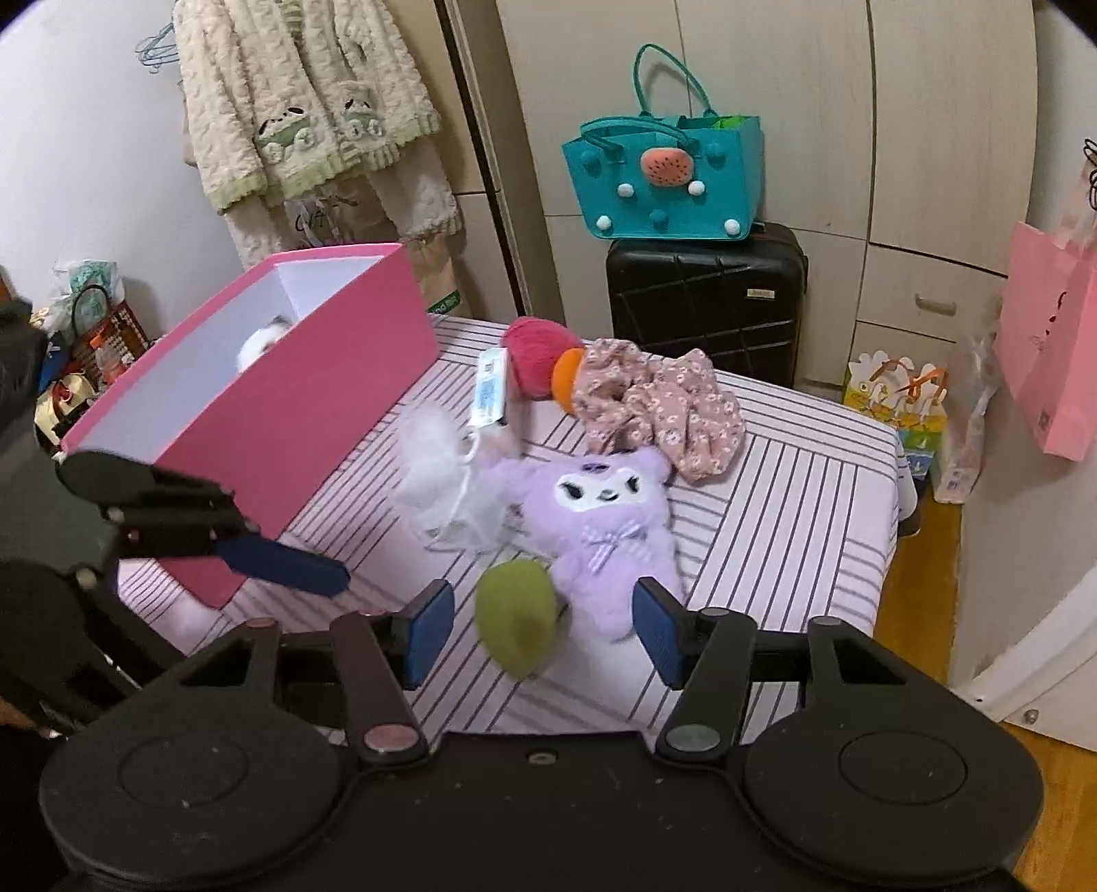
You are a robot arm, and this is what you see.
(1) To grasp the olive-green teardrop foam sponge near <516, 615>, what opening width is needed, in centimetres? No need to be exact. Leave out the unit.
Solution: 4
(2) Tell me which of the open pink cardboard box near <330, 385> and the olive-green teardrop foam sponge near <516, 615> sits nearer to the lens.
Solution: olive-green teardrop foam sponge
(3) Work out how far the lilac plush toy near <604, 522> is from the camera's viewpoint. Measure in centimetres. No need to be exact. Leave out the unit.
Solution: 23
